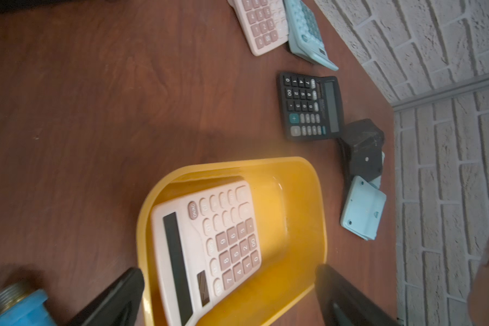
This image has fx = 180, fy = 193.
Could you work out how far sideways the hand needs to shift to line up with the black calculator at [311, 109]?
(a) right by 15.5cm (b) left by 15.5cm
a
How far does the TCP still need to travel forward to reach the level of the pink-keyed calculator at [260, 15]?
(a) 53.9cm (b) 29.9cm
b
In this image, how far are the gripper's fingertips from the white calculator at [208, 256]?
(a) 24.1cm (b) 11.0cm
b
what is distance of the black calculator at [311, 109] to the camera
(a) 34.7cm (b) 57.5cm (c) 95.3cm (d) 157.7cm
a
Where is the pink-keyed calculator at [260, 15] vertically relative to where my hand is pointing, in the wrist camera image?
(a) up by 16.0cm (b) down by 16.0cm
a
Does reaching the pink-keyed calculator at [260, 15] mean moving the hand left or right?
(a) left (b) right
b
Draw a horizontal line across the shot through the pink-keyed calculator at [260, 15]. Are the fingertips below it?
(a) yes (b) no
a
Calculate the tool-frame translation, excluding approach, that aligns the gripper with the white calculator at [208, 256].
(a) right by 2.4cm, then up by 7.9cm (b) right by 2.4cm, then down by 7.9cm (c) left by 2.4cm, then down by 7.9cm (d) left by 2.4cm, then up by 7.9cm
c
